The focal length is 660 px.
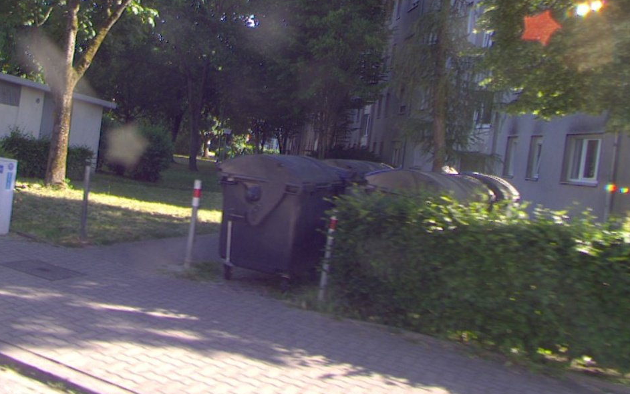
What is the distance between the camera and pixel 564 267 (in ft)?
19.3

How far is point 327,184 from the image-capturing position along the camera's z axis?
7.63 metres

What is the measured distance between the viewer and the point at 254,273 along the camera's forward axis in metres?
8.12

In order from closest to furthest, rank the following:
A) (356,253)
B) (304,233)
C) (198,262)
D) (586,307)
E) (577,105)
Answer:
(586,307)
(356,253)
(304,233)
(198,262)
(577,105)

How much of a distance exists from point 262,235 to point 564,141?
47.6 feet

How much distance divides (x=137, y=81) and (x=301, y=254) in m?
35.4

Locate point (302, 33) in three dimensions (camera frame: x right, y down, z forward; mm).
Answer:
(-588, -6915, 28997)

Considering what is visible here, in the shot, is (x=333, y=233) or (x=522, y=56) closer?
(x=333, y=233)

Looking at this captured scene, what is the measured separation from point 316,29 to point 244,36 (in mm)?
3355

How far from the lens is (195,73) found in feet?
125

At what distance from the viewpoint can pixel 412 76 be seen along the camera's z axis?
1621cm

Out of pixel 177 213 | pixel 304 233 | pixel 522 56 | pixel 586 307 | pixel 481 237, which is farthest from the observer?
pixel 177 213

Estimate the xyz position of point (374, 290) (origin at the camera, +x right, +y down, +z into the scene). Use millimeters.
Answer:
(529, 842, 6503)

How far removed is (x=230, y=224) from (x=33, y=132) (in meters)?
13.5

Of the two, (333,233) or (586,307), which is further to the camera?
(333,233)

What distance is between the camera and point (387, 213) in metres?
6.47

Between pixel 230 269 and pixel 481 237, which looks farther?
pixel 230 269

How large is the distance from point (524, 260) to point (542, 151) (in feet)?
53.5

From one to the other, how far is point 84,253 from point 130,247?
2.94 ft

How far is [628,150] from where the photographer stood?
16.8 metres

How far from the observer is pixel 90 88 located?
126 ft

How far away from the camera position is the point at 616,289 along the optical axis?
18.7ft

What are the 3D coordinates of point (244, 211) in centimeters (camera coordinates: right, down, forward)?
(-78, 15, 722)
